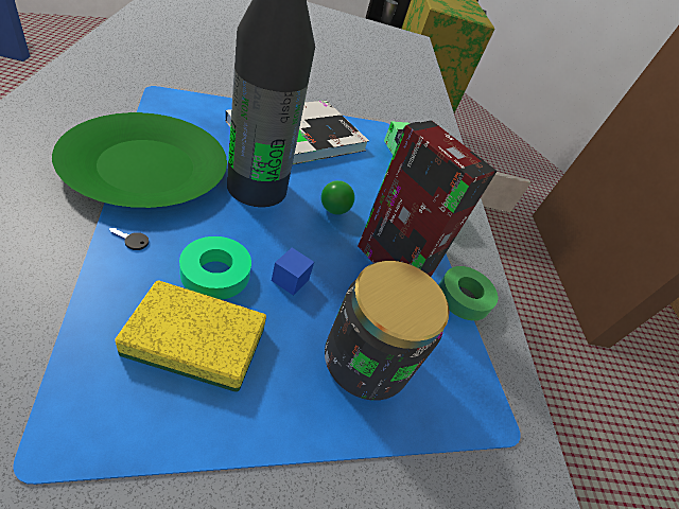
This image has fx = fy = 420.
Along the viewing direction, how far away is the sponge at (192, 335)? 34.7 centimeters
I'm trying to tell which is farther from the camera, the jar at (385, 329) or the block at (292, 270). the block
Please give distance of the block at (292, 270) from the sponge at (192, 335). 11.4 centimeters
Say how far the jar at (385, 329) is from the key at (133, 240). 28.2 centimeters
Checking: how far is point (283, 92) from my camera right now? 40.8 centimeters
Estimate the distance between the camera and point (124, 104). 59.1 centimeters
What distance separates point (299, 83) from the camera? 41.2 centimeters
Tell me how far into the scene the key at (133, 240) sits, measured from the camera. 42.5 centimeters
